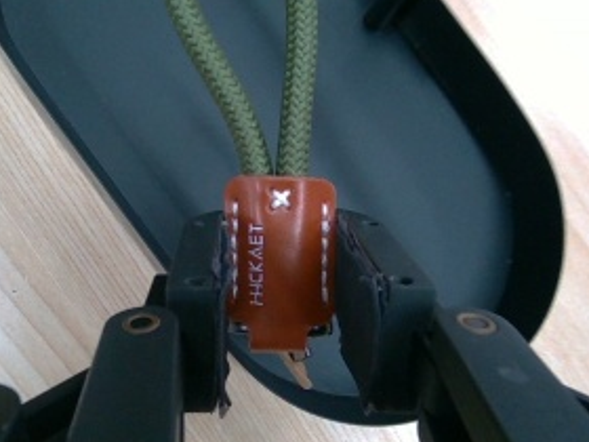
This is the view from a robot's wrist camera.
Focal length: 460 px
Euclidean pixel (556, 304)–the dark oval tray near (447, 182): 7.9 centimetres
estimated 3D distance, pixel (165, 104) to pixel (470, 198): 14.7 centimetres
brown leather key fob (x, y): (280, 259)
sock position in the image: not in the image
